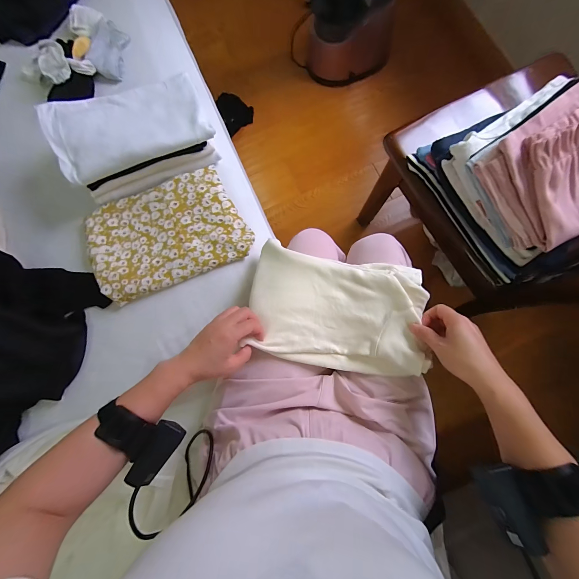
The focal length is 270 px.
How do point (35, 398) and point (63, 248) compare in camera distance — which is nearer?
point (35, 398)

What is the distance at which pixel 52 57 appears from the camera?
550 millimetres

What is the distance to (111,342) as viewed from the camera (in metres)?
0.498

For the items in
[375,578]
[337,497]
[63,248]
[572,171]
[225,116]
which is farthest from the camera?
[225,116]

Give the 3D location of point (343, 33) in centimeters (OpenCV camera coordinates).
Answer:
(19.5, -92.1, 97.6)

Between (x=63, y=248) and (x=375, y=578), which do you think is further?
(x=63, y=248)

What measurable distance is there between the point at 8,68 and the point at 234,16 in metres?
0.947

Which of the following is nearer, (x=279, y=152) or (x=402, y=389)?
(x=402, y=389)

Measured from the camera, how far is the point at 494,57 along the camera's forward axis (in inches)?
38.22

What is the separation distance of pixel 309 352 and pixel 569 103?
54.5 centimetres

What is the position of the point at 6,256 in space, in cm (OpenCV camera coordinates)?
(-50.0, -5.9, 48.0)

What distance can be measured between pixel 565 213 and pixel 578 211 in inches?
0.97

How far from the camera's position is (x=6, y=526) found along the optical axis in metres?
0.235

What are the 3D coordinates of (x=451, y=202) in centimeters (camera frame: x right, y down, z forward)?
(32.8, -17.6, 54.9)

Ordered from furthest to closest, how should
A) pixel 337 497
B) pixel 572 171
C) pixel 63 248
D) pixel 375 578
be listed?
pixel 63 248 → pixel 572 171 → pixel 337 497 → pixel 375 578

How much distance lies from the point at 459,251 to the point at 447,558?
2.007ft

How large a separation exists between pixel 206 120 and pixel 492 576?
2.942 feet

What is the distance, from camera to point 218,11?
1.142m

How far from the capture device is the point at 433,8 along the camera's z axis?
974mm

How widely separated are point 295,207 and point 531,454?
937 millimetres

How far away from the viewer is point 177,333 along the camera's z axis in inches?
19.87

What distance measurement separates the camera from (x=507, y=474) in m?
0.266

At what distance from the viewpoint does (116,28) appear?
0.585 metres
